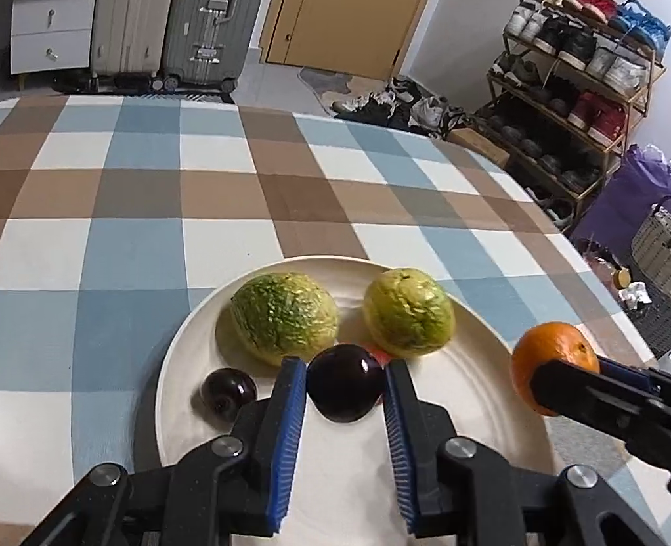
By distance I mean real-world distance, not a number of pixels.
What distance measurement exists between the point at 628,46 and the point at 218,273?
1.799 metres

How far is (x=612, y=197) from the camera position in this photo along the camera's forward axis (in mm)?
1284

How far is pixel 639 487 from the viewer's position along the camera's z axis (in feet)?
0.728

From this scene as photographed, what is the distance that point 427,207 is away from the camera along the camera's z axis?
405 mm

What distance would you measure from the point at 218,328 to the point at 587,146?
1.859 meters

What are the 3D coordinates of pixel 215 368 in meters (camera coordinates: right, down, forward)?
(-0.063, 0.050, 0.201)

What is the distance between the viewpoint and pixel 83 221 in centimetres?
25.7

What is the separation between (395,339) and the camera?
22.8 centimetres

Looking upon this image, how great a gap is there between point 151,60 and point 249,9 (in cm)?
45.6

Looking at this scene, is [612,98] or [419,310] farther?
[612,98]

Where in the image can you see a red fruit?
(379, 357)

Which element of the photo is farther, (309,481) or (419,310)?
(419,310)

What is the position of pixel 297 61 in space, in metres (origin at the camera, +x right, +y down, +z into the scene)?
(-0.238, -1.298, 2.238)

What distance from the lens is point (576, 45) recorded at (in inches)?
50.52

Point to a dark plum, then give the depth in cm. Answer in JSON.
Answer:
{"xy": [345, 391], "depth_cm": 12.1}

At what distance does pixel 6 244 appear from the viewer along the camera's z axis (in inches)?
8.45

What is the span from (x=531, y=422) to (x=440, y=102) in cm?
220.6

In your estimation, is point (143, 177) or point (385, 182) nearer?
point (143, 177)

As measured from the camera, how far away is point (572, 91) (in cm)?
145.8
